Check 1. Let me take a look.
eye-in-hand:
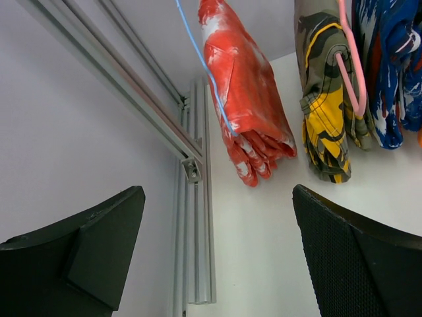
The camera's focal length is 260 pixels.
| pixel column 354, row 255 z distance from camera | 81 mm. |
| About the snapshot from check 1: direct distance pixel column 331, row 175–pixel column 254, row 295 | 247 mm. |
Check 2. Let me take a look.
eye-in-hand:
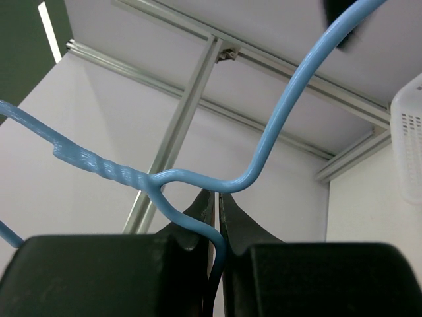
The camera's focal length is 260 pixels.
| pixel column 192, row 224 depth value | 83 mm. |
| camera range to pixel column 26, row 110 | 698 mm. |
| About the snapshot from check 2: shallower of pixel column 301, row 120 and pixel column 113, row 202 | Pixel column 113, row 202. |
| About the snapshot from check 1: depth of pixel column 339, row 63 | 255 mm. |
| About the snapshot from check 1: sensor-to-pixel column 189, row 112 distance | 768 mm. |
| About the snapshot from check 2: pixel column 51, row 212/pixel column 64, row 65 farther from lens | Pixel column 64, row 65. |
